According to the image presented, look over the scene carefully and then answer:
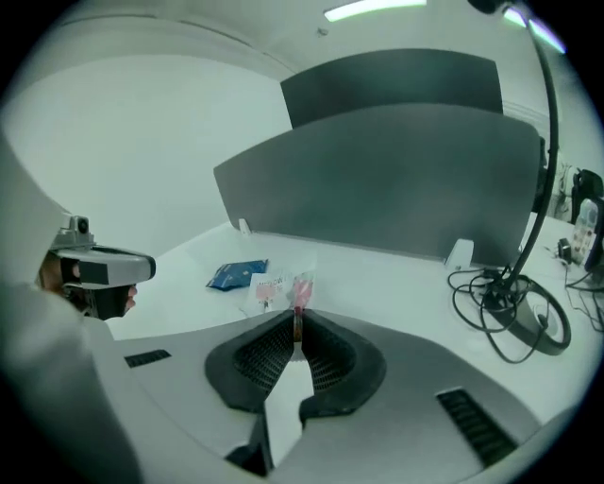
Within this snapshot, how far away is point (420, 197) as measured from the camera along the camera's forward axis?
0.586ft

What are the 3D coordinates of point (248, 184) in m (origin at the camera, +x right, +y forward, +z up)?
(-0.147, 0.376, 0.155)

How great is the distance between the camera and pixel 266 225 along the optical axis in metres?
0.424

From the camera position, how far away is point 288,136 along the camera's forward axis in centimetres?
24.6

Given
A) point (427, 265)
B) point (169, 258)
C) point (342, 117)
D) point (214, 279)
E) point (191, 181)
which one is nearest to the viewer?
point (342, 117)

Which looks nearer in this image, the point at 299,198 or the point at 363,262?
the point at 363,262

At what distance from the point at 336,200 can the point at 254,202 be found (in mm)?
248

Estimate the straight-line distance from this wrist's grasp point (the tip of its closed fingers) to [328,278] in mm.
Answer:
141

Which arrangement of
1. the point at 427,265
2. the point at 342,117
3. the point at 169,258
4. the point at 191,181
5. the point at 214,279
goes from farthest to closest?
the point at 191,181 > the point at 169,258 > the point at 214,279 > the point at 427,265 > the point at 342,117

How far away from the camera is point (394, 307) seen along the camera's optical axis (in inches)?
6.30

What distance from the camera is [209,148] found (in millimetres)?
614

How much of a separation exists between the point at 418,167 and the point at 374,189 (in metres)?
0.078

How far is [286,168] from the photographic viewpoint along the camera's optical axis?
28.8 centimetres

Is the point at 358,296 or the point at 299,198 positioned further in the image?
the point at 299,198

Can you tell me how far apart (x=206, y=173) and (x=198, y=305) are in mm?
701

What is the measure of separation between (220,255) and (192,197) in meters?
0.476

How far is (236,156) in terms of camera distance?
0.348 m

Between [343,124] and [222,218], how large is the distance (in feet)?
2.441

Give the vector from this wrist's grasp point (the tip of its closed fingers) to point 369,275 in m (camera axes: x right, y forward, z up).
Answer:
(0.123, 0.116, -0.008)

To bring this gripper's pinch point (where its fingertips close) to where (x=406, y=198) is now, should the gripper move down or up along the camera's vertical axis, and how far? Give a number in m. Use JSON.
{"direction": "up", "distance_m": 0.118}

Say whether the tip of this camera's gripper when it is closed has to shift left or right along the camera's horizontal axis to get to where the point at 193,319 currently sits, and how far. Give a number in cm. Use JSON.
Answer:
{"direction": "left", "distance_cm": 17.4}

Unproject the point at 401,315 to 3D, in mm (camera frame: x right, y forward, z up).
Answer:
(130, 148, -97)

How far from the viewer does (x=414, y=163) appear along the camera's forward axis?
161 millimetres

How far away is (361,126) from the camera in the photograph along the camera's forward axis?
0.175m

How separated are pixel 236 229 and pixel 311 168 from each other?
1.446ft

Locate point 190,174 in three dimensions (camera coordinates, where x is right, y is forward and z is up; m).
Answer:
(-0.566, 0.585, 0.333)

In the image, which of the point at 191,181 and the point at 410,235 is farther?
the point at 191,181
